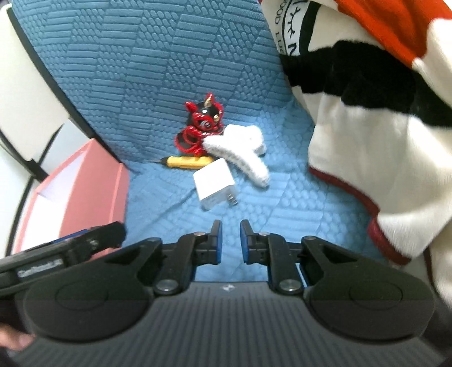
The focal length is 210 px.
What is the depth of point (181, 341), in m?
0.036
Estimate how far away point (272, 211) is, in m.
0.285
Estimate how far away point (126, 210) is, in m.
0.381
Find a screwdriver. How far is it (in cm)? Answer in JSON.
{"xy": [173, 162], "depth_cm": 34.9}
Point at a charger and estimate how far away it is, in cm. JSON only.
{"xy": [214, 181], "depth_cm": 25.9}
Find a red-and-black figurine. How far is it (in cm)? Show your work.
Position in the image: (204, 122)
Opposite edges: (187, 120), (223, 130)
Size in pixels = sqrt((223 - 187)**2 + (130 - 120)**2) = 37 px
Physical size ~ 5.6 cm
Distance from the camera = focal length * physical size / size in pixels = 210 * 5.6 / 37 = 31.8 cm
